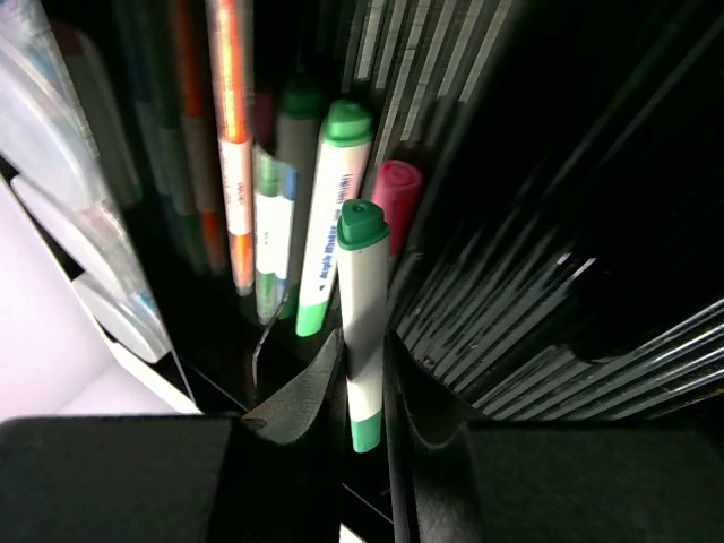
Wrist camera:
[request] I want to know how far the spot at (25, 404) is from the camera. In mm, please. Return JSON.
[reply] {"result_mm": 683}
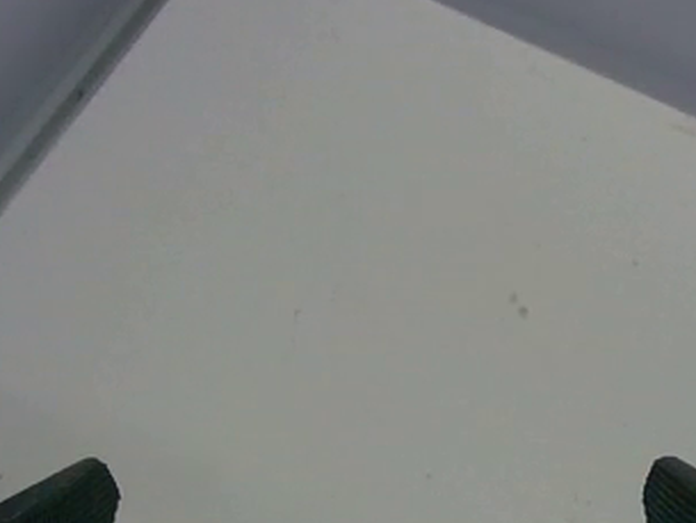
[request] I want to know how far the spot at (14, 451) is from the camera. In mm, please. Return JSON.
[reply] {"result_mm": 455}
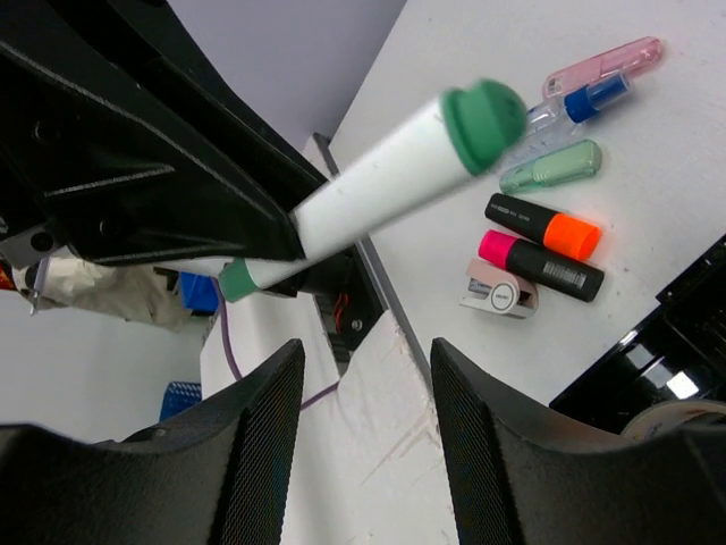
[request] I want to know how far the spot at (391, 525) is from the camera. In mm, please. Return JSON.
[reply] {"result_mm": 420}
